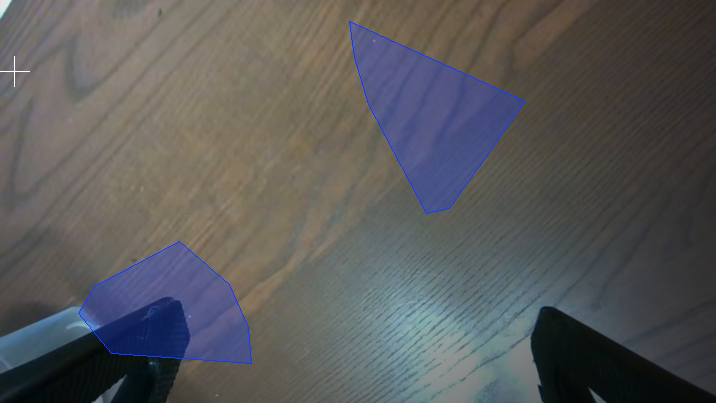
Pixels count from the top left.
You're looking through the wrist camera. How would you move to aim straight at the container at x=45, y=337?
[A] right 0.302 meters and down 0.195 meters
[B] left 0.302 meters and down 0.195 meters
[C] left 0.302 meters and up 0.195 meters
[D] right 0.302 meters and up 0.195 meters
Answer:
[B] left 0.302 meters and down 0.195 meters
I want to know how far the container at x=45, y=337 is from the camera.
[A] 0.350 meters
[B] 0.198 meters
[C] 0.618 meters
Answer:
[A] 0.350 meters
